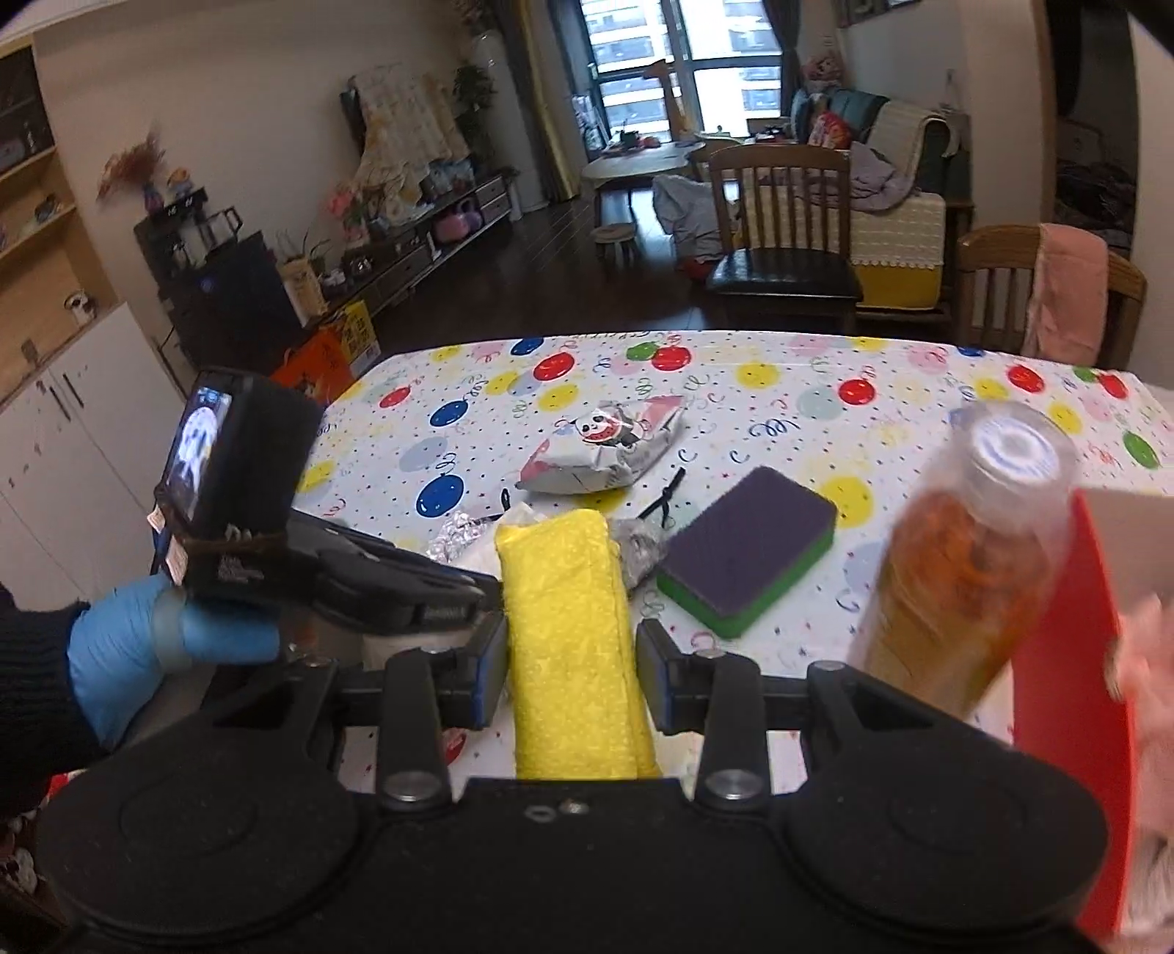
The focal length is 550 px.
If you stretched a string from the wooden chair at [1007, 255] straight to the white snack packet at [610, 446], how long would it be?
0.806 metres.
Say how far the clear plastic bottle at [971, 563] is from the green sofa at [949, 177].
1.912 metres.
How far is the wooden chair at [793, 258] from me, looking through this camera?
1.415 metres.
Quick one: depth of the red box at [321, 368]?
2.204 metres.
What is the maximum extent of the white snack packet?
0.109 metres.
